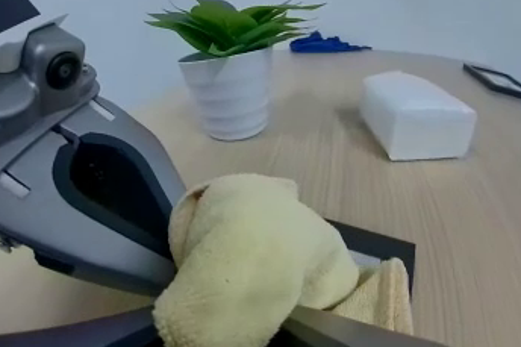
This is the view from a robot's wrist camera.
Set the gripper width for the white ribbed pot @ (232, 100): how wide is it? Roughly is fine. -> 0.08m
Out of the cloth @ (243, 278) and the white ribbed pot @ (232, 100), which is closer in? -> the cloth
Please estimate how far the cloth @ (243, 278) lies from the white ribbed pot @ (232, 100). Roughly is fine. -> 0.20m
